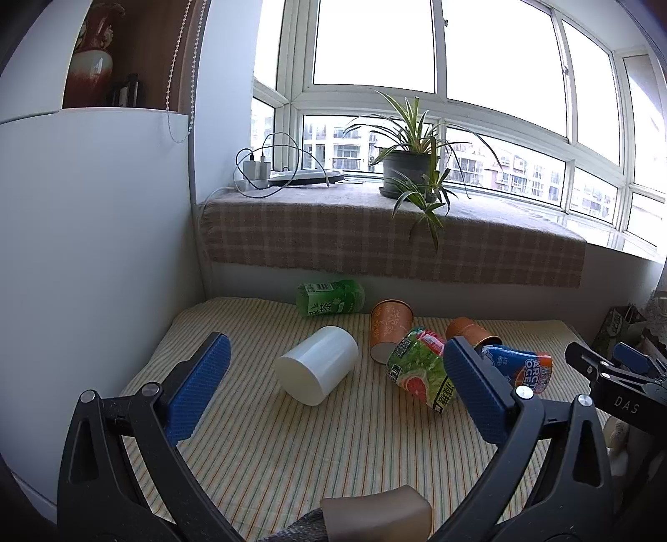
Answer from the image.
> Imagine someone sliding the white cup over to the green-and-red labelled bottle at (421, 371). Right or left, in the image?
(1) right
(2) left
1
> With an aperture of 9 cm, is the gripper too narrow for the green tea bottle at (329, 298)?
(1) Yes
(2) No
2
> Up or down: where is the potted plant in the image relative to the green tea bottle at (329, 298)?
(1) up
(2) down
1
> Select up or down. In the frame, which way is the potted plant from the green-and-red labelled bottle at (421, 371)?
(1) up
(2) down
1
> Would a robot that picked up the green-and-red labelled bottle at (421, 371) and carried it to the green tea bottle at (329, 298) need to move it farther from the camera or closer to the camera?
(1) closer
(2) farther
2
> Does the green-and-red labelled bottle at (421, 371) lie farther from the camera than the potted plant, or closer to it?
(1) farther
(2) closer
2
